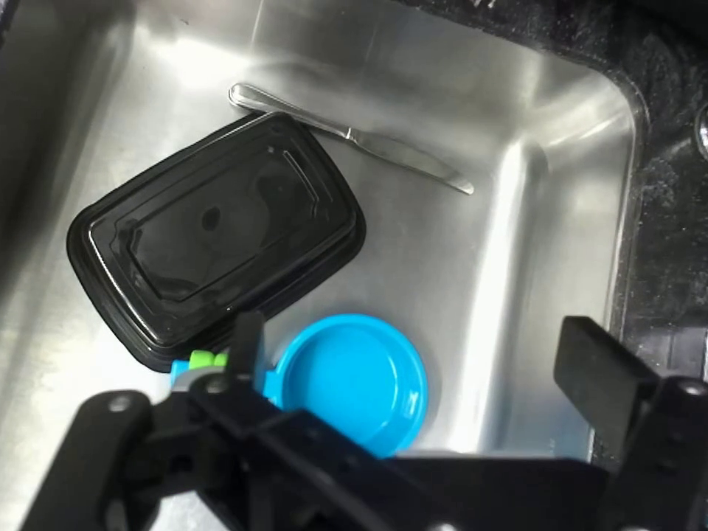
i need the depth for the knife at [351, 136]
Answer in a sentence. That's 18.0in.
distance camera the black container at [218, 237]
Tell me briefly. 14.9in or so.
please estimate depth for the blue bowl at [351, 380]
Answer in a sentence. I'd estimate 17.3in.
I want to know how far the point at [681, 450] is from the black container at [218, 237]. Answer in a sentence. That's roughly 12.8in.
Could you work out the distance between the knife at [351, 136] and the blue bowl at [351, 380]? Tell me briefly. Around 8.0in, point to point.
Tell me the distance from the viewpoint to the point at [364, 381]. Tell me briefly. 17.4in, roughly.
